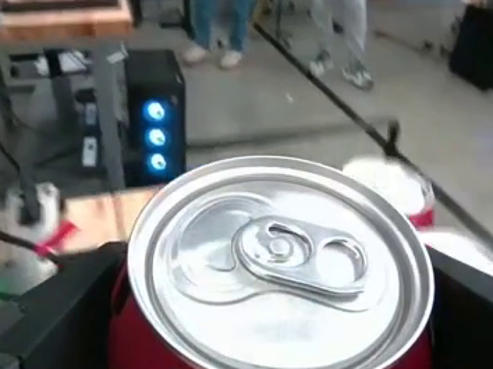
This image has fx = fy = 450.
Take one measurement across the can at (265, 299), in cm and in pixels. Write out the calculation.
True span ≈ 5.7 cm
Edges: (113, 299), (432, 299)
Span in the image = 432 - 113 = 319 px
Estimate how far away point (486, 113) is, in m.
2.684
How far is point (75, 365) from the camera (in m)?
0.076
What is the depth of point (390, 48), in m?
3.699
